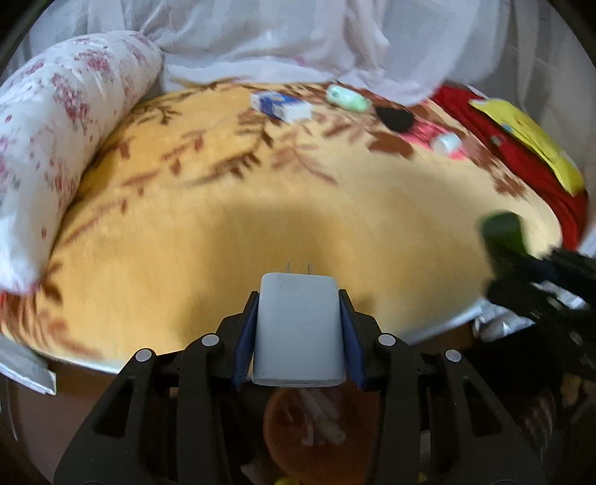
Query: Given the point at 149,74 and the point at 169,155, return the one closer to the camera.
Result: the point at 169,155
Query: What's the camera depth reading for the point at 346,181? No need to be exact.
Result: 0.24 m
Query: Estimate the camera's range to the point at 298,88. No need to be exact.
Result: 0.48 m
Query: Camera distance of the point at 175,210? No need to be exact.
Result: 0.19 m
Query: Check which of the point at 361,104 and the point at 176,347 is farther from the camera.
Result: the point at 361,104
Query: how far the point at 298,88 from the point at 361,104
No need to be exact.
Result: 0.18 m
